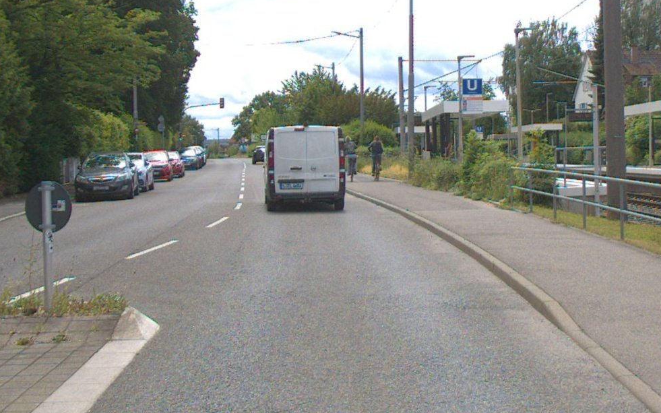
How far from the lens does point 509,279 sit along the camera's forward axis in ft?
39.0

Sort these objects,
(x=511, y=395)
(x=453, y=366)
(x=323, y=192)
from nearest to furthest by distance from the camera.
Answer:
(x=511, y=395)
(x=453, y=366)
(x=323, y=192)

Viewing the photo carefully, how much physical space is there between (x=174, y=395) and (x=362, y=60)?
68.7 m

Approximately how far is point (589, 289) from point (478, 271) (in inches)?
93.6

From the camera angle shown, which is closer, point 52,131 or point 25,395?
point 25,395

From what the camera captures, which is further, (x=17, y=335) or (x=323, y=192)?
(x=323, y=192)

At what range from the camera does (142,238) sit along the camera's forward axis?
739 inches

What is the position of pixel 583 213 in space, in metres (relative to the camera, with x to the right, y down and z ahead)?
(5.23, 0.16, 22.27)

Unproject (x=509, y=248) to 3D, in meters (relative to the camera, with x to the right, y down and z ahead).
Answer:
(2.38, 0.54, 14.43)

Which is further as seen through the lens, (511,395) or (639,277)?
(639,277)

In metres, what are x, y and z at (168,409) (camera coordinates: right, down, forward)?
(-0.92, 1.11, 6.36)

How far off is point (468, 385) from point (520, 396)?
40 centimetres

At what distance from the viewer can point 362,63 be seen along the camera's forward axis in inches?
2933

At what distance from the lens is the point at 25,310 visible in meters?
9.19

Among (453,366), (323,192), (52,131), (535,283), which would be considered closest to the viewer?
(453,366)

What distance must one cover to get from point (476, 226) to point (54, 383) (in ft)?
38.6

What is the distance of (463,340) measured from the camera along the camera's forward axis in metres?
8.55

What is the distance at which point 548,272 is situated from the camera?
38.6 feet

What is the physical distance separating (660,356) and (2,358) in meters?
4.70

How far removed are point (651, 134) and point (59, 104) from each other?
29379 mm

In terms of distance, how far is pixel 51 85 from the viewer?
41583 mm

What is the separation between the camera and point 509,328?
360 inches

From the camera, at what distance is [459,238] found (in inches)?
647
